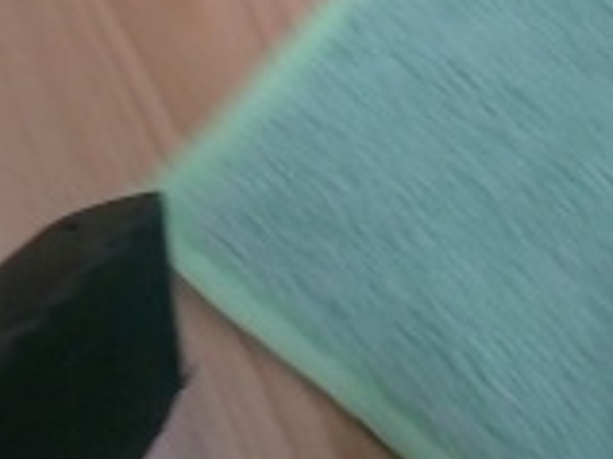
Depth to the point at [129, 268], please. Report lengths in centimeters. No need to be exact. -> approximately 9 cm
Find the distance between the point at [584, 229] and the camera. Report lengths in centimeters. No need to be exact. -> approximately 12 cm
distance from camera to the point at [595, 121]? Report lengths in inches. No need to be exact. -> approximately 5 in
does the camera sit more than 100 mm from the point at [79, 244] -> no
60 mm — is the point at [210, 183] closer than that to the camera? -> no
